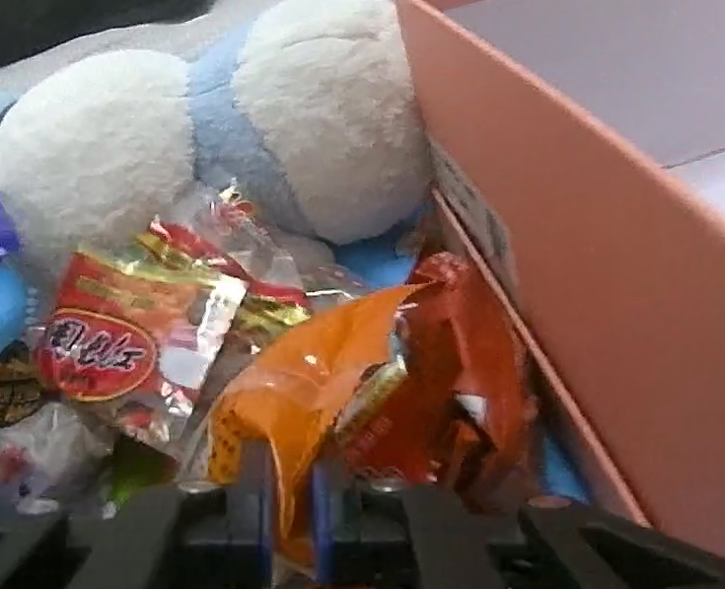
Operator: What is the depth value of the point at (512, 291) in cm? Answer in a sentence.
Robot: The depth is 23.3 cm.
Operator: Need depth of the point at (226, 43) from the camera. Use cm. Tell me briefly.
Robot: 31.2 cm, roughly.
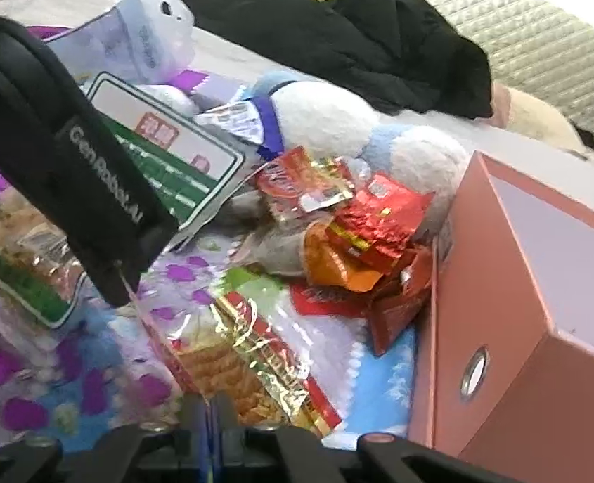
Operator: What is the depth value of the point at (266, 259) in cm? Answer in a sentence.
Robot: The depth is 37.2 cm.
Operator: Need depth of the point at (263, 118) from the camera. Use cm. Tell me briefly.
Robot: 49.1 cm, roughly.
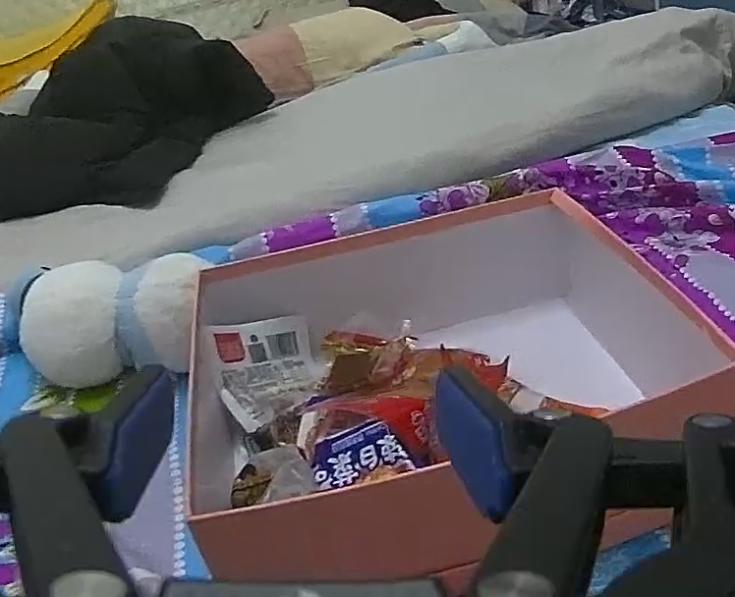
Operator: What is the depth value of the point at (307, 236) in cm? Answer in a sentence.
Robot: The depth is 81.1 cm.
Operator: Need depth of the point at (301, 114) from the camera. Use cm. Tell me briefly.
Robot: 114.9 cm, roughly.
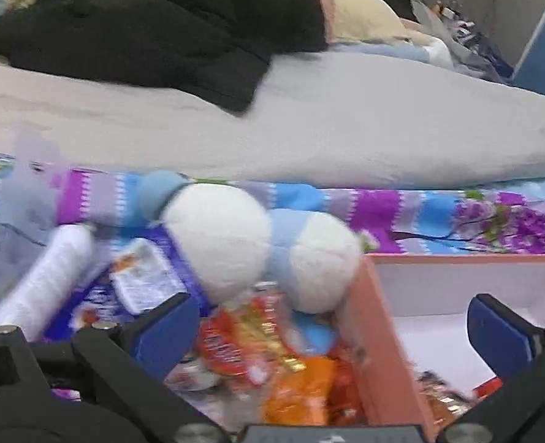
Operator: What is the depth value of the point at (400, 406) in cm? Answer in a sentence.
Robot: The depth is 38.1 cm.
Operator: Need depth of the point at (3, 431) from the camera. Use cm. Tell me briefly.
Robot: 5.8 cm, roughly.
